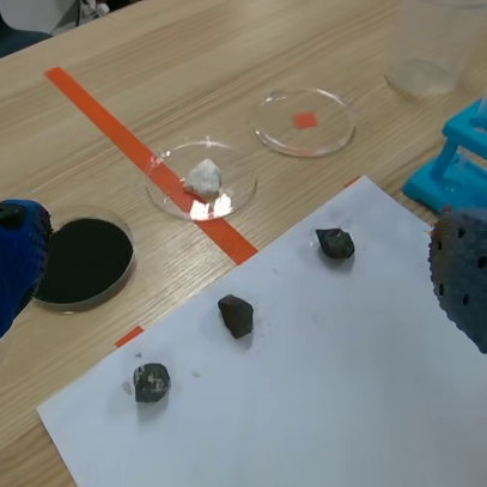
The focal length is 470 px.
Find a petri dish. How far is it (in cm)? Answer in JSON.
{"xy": [306, 122], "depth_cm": 43.2}
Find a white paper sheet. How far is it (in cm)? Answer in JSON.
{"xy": [354, 396], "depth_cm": 27.5}
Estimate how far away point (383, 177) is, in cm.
38.5
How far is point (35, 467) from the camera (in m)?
0.260
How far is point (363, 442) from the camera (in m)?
0.260
